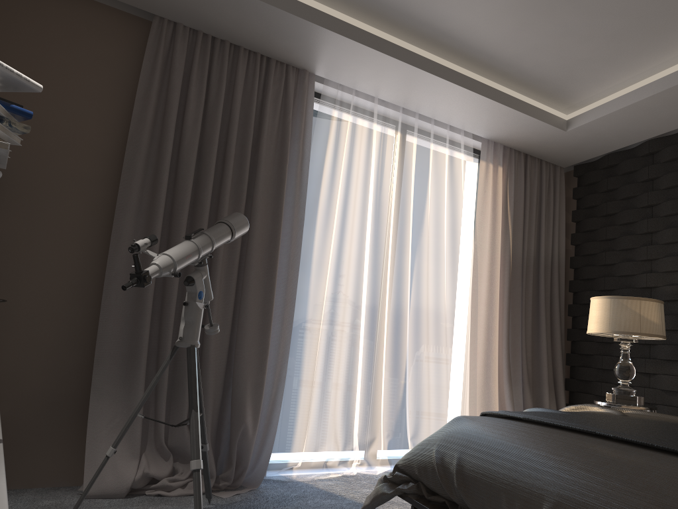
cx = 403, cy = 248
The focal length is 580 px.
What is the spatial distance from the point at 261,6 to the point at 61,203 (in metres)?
1.44

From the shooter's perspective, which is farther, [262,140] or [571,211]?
[571,211]

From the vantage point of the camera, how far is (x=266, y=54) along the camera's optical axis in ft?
11.7

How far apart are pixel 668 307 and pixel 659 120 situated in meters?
1.28

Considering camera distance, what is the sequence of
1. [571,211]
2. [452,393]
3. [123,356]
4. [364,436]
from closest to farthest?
1. [123,356]
2. [364,436]
3. [452,393]
4. [571,211]

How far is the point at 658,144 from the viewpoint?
4243mm

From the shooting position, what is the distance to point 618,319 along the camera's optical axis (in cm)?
346

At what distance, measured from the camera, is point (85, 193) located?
3.02m

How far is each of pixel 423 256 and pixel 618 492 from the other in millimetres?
2793

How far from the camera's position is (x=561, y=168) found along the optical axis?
513cm

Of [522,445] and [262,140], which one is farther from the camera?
[262,140]

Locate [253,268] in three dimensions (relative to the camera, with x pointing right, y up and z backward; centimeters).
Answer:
(-85, -11, -330)

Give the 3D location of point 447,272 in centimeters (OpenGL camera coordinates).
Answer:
(33, -18, -436)

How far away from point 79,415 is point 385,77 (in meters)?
2.57

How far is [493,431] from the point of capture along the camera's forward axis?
208cm

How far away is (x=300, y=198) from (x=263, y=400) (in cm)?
122

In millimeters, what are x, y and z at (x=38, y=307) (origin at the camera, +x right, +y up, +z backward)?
(-1792, -287, -2860)

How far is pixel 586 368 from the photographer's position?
4523mm

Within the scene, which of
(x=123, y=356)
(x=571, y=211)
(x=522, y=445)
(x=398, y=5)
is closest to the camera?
(x=522, y=445)

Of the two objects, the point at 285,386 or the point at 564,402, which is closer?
the point at 285,386

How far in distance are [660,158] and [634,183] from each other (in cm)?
26

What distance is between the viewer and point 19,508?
97.4 inches

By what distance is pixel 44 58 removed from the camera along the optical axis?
2970 mm
